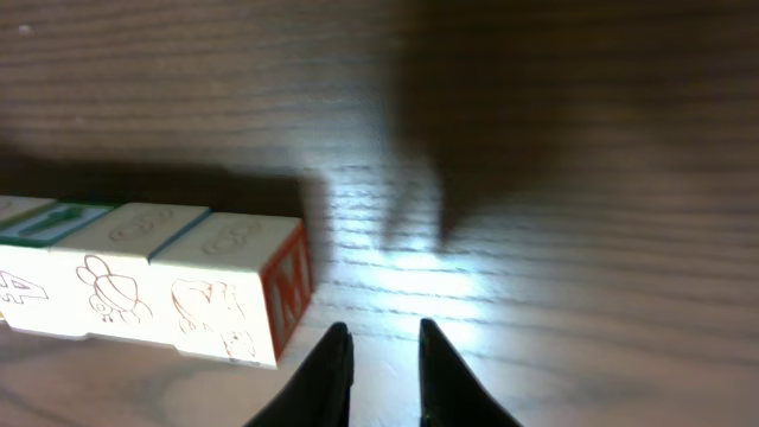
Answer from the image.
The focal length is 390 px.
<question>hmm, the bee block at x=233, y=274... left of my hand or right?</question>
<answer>Left, judging by the image.</answer>
